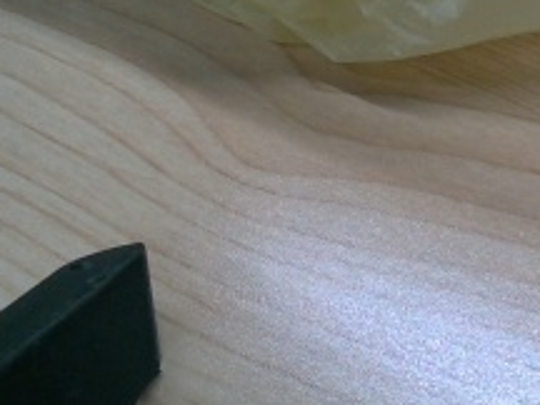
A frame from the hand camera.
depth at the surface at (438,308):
10 cm
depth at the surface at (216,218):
11 cm
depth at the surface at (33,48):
15 cm
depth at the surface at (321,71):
13 cm
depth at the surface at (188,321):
10 cm
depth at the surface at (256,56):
13 cm
